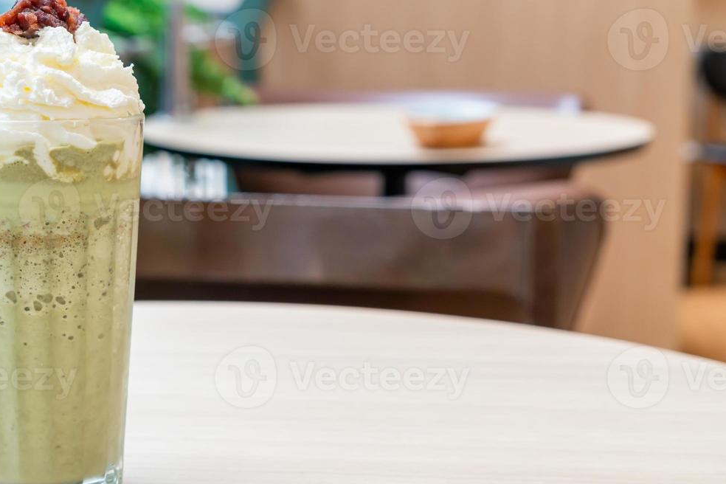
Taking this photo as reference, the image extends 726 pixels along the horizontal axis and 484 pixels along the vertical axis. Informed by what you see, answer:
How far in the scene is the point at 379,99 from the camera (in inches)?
127

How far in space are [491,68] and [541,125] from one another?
125cm

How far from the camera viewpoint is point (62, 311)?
0.59 m

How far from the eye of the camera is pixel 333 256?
1.42 m

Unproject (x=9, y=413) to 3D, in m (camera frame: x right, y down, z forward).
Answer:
(-0.18, 0.09, 0.59)

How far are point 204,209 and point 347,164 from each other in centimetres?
56

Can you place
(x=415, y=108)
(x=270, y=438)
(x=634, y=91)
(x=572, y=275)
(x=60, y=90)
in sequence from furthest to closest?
(x=634, y=91)
(x=415, y=108)
(x=572, y=275)
(x=270, y=438)
(x=60, y=90)

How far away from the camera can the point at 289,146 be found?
211 cm

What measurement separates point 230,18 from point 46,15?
3.05 meters

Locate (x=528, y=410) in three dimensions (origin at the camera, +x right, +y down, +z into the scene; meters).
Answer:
(0.11, 0.11, 0.77)

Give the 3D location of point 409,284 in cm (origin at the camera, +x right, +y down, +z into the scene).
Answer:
(6, 5, 145)

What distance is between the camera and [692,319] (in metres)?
4.49

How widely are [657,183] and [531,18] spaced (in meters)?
0.68

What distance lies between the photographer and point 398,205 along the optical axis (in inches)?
54.9

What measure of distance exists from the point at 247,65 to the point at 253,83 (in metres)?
0.07

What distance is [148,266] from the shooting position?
4.83ft

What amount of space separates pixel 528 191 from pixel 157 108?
983mm

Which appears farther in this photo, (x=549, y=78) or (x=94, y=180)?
(x=549, y=78)

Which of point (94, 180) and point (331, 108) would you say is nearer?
point (94, 180)

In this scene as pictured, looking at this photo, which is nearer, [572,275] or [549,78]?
[572,275]

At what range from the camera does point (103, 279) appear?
601 millimetres

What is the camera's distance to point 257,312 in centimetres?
97

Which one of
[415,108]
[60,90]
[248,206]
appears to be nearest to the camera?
[60,90]
